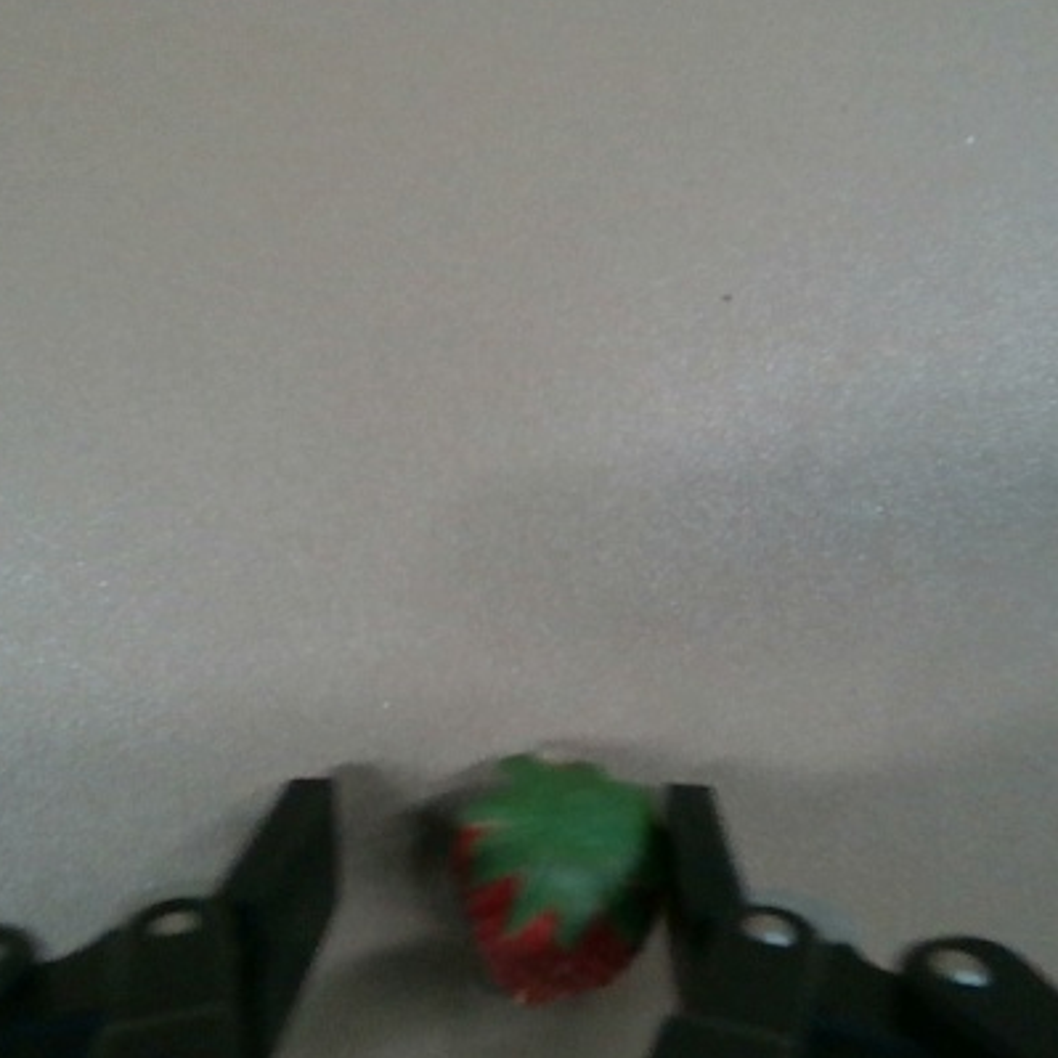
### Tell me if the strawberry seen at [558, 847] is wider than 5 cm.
no

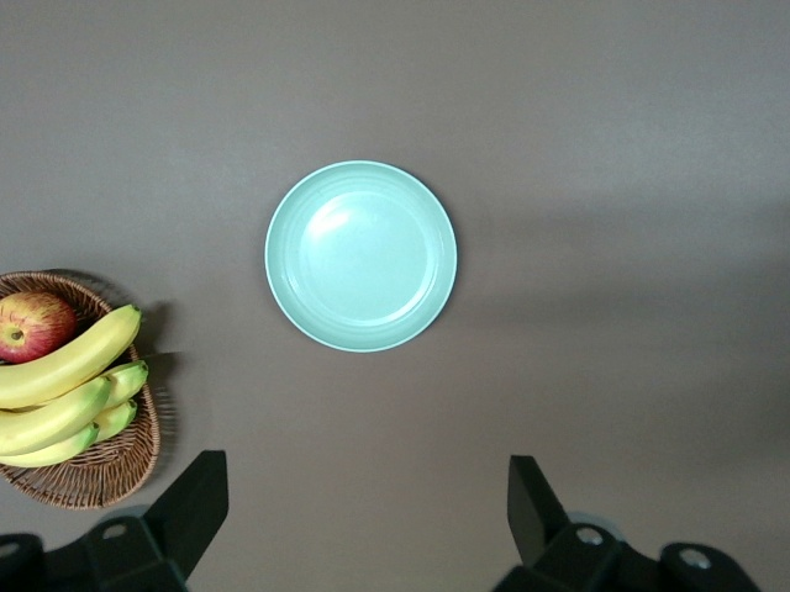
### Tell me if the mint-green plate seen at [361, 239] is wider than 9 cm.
yes

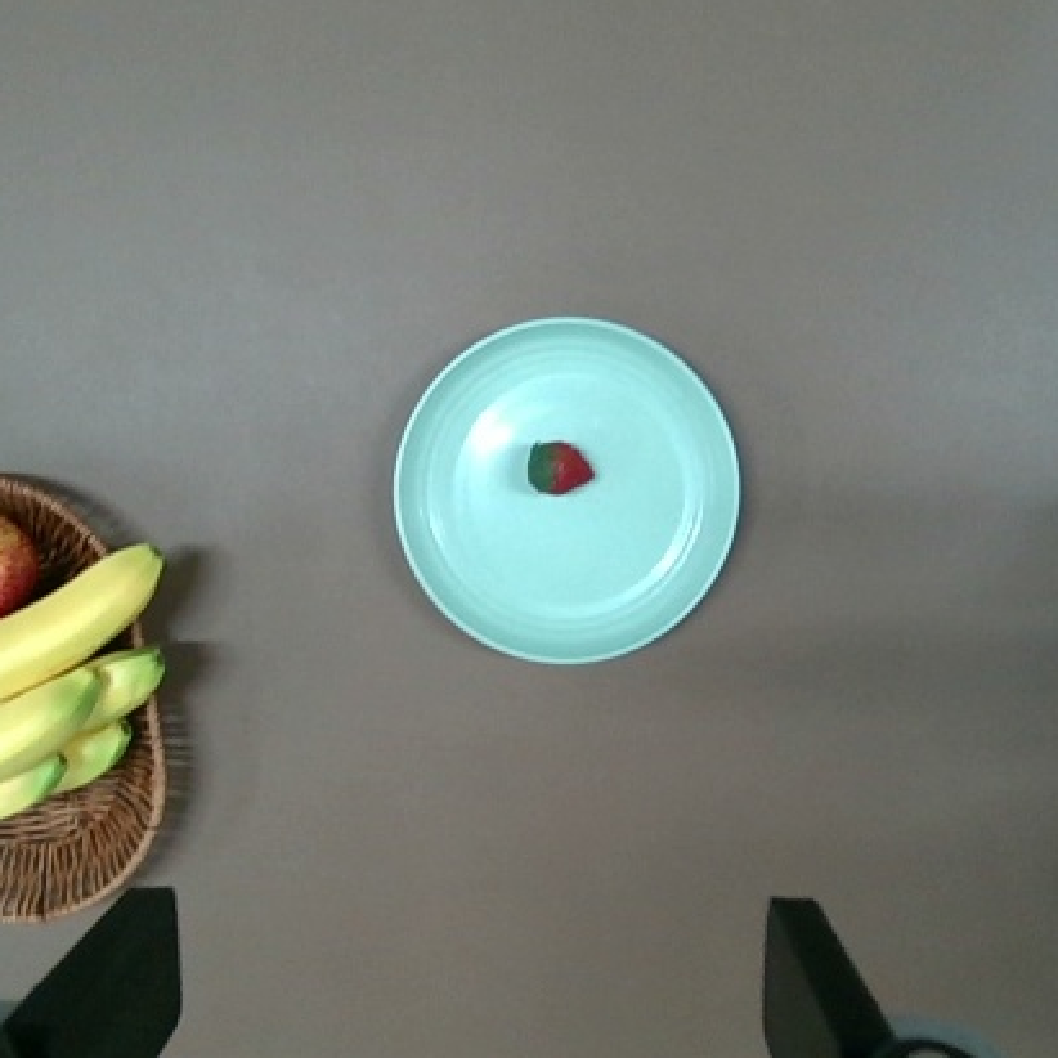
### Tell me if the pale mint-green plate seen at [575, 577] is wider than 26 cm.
no

